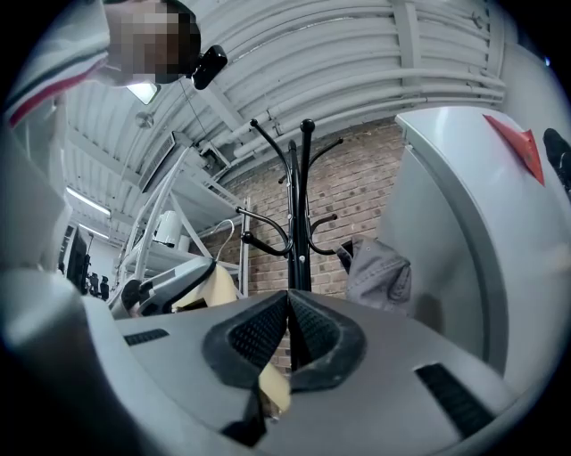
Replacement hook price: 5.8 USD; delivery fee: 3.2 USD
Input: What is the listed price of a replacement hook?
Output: 5.8 USD
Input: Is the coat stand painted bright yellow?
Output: No, the coat stand is black.
Input: From where this photo was taken, how far away is the spot at pixel x=351, y=245 in inches? Leave out the unit.
Output: 9.7
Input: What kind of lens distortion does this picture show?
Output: Strong wide-angle fisheye distortion
Input: What's the depth to the spot at pixel x=167, y=216 in inches? Leave out the unit.
Output: 25.4
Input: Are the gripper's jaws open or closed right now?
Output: Closed or nearly closed at the tips
Input: The rack at x=302, y=223 — depth in inches? Leave out the unit.
Output: 11.4
Input: What is the depth value of the spot at pixel x=349, y=109 in inches? Leave out the unit.
Output: 33.9
